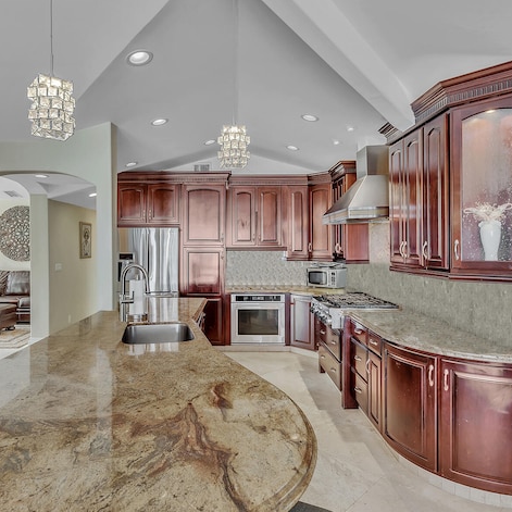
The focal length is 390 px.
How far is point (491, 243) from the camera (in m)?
2.260
